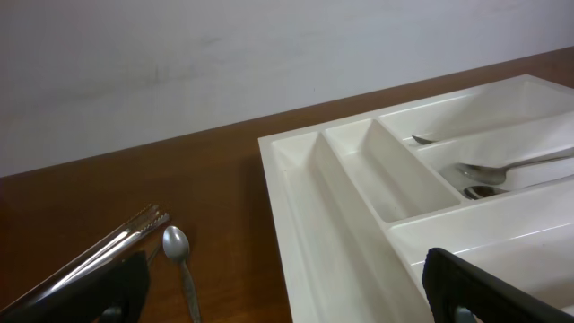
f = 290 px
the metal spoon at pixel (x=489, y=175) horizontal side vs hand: right
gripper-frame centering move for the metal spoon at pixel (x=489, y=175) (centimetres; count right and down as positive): 24.3, 9.5
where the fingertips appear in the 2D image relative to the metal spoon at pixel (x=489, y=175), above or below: below
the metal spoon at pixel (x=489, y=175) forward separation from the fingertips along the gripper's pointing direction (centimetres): 23.5
